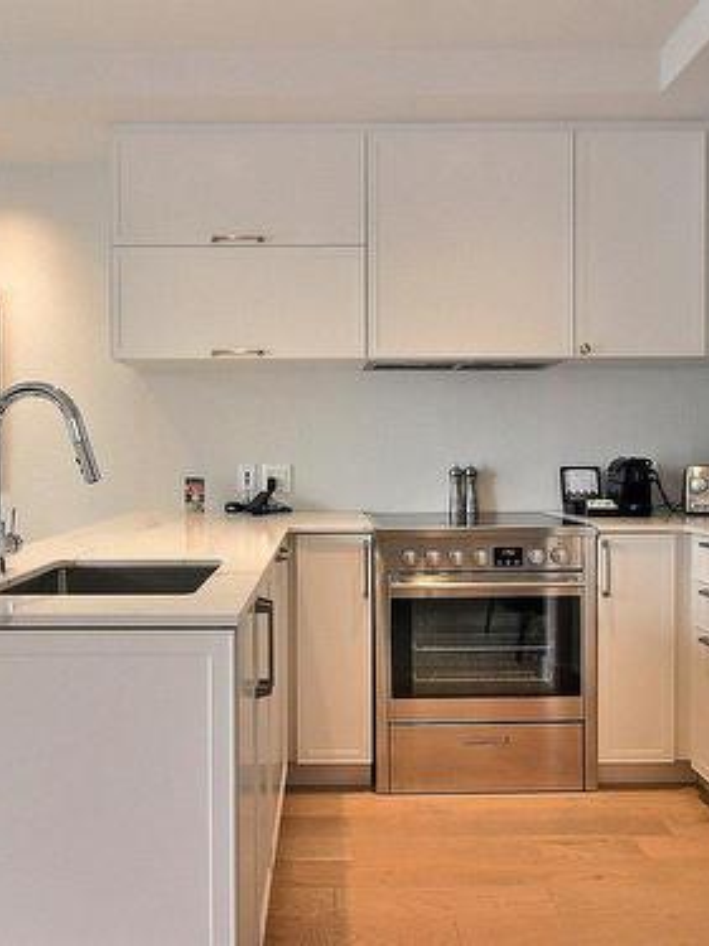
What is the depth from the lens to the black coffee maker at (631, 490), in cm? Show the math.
Edge pixels: (632, 456), (632, 515)
Real span across the line of sight ≈ 22.5 cm
Span in pixels = 515 - 456 = 59 px
Focal length ≈ 800 px
Distance = focal length × real span / span in pixels = 800 × 22.5 / 59 = 305.1 cm
